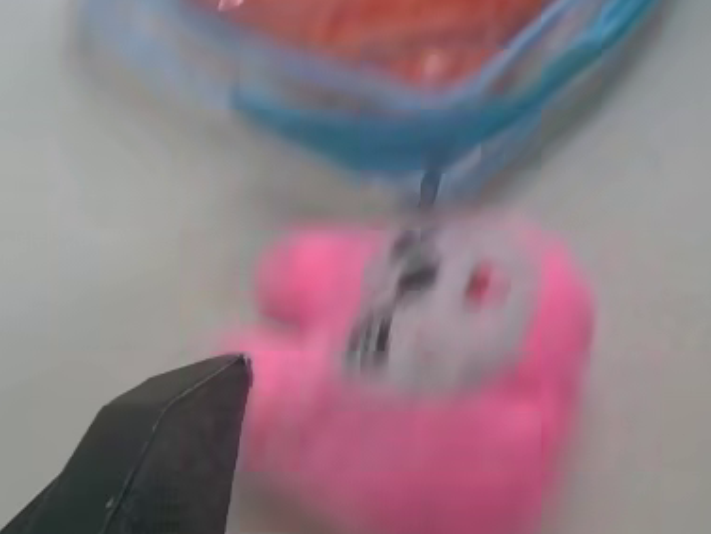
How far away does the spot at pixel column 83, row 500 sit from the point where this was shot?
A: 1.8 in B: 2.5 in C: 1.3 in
B
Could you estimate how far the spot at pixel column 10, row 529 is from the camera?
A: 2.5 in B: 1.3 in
A
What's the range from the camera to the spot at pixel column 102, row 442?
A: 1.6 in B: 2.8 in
B
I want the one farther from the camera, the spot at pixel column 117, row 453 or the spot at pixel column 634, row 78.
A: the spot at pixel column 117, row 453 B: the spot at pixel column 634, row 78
B
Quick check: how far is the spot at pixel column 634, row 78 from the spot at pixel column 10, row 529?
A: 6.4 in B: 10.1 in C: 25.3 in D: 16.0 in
B
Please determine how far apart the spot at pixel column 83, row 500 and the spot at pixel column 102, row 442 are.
0.3 in
